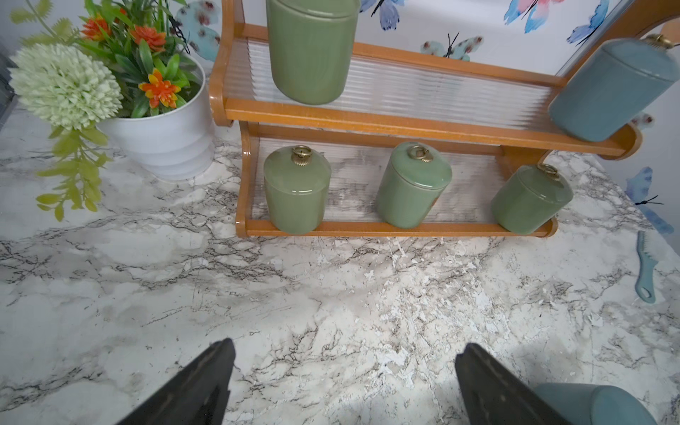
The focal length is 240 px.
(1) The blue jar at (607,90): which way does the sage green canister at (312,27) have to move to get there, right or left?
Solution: Right
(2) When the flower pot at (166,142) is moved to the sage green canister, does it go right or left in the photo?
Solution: Right
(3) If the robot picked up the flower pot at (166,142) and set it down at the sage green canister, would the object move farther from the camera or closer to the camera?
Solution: Closer
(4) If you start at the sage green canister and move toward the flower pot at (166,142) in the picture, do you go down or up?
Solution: Down
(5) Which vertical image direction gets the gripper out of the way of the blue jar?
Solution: Down
